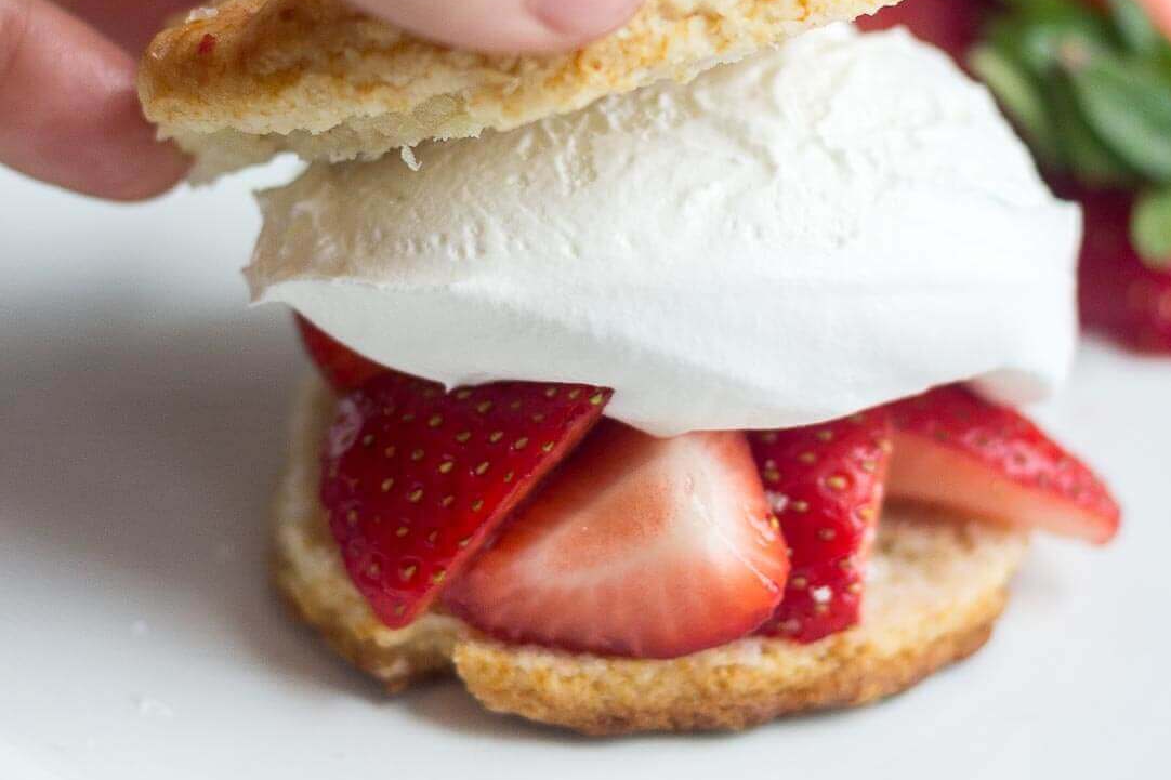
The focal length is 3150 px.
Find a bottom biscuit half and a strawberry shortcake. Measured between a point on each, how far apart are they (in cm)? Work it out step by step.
Bottom biscuit half: at (660, 697), depth: about 27.2 cm
Strawberry shortcake: at (657, 321), depth: about 26.6 cm
Gap in the image plane: about 3.3 cm
Depth gap = 27.2 - 26.6 = 0.6 cm
Distance = sqrt(gap in the image plane^2 + depth gap^2) = sqrt(3.3^2 + 0.6^2) = 3.4 cm
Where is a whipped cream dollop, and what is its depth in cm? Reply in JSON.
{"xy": [704, 243], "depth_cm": 26.8}
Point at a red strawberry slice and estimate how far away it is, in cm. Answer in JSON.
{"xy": [635, 551], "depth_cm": 27.1}
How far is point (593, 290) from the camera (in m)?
0.266
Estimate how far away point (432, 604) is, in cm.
27.4
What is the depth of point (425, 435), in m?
0.276
